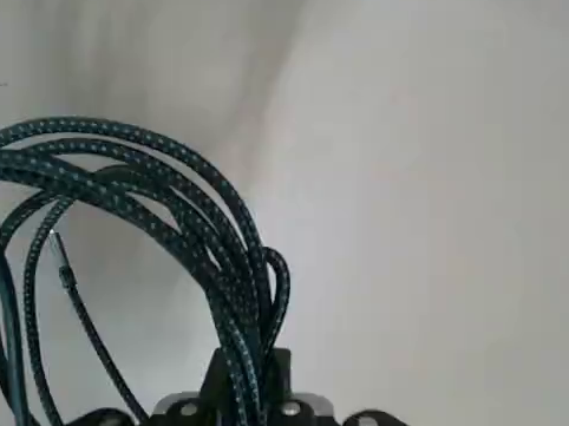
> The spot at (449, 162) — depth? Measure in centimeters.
34.2
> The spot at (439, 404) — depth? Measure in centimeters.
44.2
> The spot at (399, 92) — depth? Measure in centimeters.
32.1
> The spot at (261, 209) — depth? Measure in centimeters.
35.5
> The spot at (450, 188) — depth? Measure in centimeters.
35.1
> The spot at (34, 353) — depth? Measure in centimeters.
27.6
